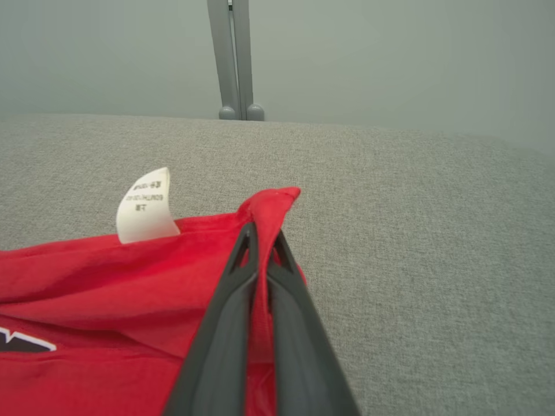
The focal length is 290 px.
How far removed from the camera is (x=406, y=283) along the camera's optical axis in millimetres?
190

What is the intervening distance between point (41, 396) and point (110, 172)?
186mm

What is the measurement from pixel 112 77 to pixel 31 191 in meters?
0.452

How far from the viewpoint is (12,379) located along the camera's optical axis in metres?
0.128

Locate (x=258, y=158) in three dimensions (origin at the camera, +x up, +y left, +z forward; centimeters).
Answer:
(4.9, 1.8, 28.0)

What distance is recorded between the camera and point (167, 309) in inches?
5.64

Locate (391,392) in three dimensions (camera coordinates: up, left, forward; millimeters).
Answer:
(-93, -57, 148)

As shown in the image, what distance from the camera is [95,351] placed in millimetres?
142

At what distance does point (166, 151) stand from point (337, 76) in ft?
1.323

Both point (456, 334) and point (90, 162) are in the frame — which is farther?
point (90, 162)

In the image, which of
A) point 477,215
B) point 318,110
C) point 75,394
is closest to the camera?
point 75,394

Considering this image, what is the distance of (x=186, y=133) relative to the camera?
31.9 cm

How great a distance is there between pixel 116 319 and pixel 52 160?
0.716 ft

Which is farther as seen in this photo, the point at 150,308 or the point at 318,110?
the point at 318,110

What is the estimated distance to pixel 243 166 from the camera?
268 millimetres

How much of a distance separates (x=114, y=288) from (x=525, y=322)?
0.244 m

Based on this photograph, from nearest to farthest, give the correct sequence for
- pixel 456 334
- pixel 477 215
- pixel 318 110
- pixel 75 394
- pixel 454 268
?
pixel 75 394 → pixel 456 334 → pixel 454 268 → pixel 477 215 → pixel 318 110

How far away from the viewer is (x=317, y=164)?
0.277m

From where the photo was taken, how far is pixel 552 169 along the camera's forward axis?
30.1cm

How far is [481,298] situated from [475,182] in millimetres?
125

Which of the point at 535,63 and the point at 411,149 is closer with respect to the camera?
the point at 411,149

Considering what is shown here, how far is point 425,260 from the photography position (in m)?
0.204

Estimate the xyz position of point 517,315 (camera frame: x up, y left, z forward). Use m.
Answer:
(-0.066, -0.146, 0.182)
